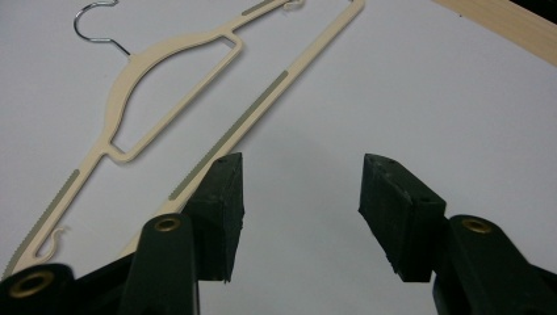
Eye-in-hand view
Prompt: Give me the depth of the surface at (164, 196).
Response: 225 millimeters

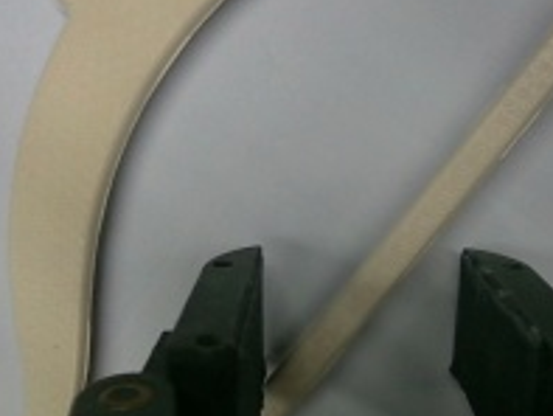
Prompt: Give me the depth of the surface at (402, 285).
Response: 106 millimeters

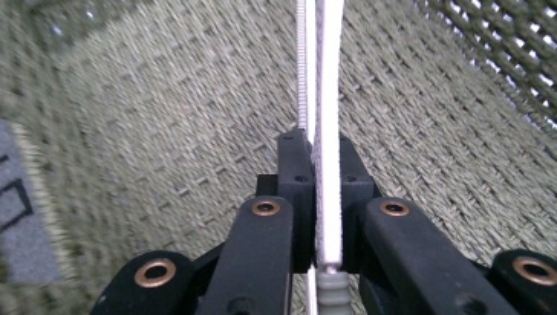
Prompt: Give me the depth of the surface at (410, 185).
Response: 196 millimeters

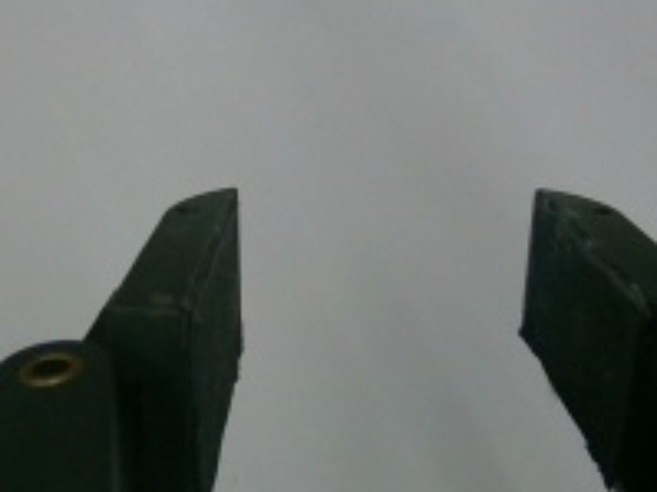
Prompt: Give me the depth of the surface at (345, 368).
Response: 255 millimeters

